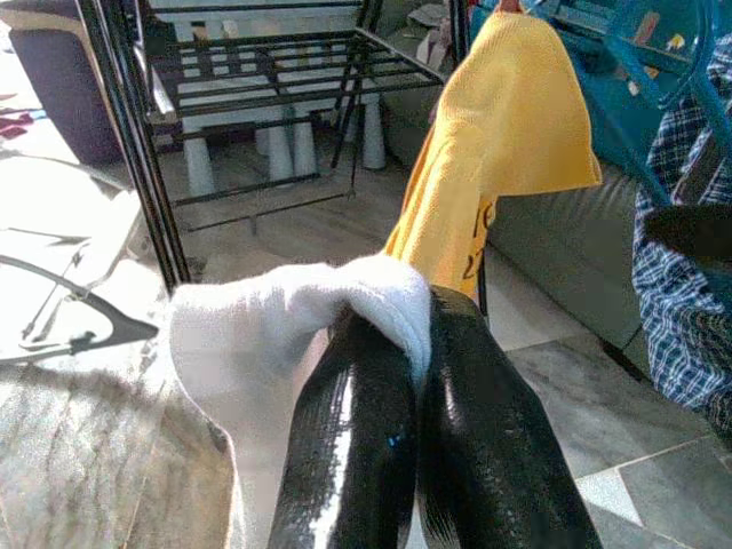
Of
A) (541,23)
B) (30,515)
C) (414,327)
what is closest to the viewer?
(414,327)

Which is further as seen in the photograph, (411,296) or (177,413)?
(177,413)

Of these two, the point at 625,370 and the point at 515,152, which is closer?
the point at 515,152

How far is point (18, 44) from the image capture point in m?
1.119

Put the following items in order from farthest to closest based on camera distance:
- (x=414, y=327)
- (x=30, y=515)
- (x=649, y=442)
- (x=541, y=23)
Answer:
1. (x=649, y=442)
2. (x=30, y=515)
3. (x=541, y=23)
4. (x=414, y=327)

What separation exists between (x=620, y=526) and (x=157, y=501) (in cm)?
76.4

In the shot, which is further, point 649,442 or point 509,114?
point 649,442

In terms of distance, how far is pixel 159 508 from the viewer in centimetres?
73.1

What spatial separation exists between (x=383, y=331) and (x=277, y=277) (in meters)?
0.033

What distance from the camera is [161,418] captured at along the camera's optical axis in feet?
2.766

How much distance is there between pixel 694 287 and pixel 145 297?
103.0cm

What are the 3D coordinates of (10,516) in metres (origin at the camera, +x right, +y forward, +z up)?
(-0.554, 0.707, -0.373)

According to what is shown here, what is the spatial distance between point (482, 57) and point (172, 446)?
824 millimetres

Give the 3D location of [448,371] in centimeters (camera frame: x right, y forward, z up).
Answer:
(1.1, 6.4, -1.4)

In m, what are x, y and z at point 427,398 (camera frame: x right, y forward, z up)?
(0.008, 0.065, -0.018)

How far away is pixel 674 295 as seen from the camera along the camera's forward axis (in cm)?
49.8

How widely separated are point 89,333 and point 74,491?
304 mm

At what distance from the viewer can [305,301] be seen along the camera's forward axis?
0.078 meters

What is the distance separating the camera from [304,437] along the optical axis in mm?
59

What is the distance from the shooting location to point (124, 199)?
1047mm

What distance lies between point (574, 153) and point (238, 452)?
20.1cm

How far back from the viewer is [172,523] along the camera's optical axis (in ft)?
2.346

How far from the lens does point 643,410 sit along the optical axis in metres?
0.946
